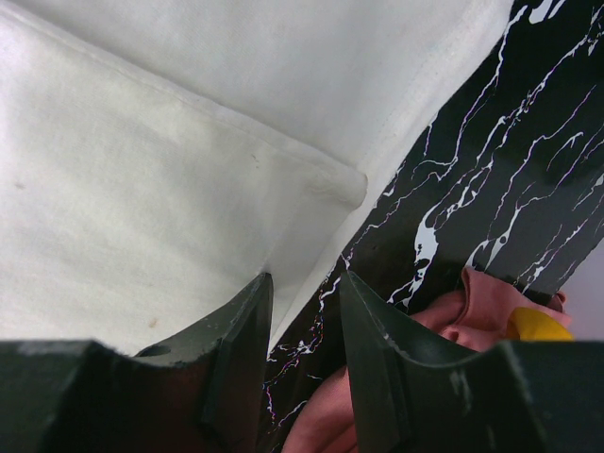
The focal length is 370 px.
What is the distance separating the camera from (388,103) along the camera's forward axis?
136 millimetres

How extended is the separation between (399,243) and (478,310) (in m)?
0.07

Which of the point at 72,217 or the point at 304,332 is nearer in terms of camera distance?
the point at 72,217

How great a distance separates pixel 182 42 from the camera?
97 mm

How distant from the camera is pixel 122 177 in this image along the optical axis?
0.11 metres

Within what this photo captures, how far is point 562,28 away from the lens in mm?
157

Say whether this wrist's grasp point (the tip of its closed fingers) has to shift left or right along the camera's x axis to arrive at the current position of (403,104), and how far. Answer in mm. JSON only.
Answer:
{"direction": "right", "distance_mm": 39}

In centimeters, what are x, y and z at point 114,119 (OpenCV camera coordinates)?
(-5.2, -3.0, 10.0)

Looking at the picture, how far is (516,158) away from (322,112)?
0.389 feet

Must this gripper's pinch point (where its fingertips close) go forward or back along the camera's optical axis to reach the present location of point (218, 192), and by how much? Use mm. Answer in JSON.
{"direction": "back", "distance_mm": 26}

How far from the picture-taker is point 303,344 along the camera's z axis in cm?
18.6

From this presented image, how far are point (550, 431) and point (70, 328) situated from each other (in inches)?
5.48

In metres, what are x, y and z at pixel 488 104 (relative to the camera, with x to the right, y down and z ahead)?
(0.080, -0.055, 0.160)

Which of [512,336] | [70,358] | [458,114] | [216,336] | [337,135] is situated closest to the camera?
[70,358]

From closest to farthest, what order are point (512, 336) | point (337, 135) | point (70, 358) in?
point (70, 358), point (337, 135), point (512, 336)

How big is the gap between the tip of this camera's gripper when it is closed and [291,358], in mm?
59

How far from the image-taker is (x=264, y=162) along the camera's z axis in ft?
0.41

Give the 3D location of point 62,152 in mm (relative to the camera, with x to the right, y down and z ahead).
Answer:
(-65, -21, 98)

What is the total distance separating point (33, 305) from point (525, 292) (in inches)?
11.44

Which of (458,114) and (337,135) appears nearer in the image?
(337,135)

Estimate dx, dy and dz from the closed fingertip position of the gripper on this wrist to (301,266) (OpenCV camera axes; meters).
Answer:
(0.000, -0.004, 0.008)

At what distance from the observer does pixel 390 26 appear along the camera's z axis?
4.82 inches

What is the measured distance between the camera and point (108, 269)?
11.9cm

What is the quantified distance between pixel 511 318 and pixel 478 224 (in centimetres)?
5.6

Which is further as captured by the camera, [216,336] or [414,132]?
[414,132]

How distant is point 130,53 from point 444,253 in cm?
17.1

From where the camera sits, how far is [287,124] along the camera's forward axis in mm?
122
